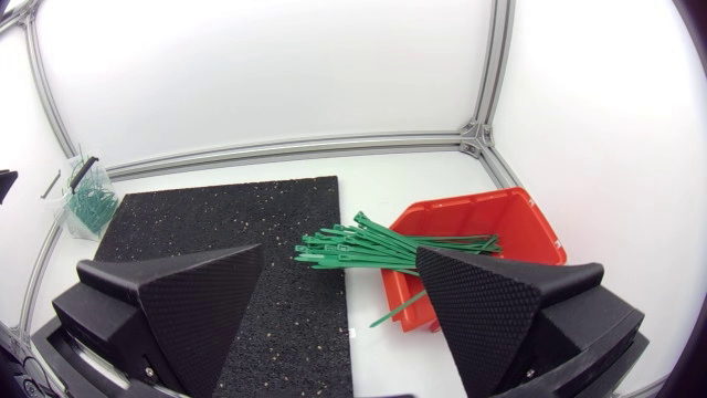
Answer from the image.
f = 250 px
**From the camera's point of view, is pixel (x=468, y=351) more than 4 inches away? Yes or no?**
no

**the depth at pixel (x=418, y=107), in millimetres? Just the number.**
554

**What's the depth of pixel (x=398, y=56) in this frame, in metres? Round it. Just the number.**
0.47

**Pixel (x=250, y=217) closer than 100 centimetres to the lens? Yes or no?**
yes

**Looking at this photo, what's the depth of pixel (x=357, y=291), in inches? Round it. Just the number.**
14

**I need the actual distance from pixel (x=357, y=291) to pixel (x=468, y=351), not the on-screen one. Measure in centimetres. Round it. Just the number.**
31

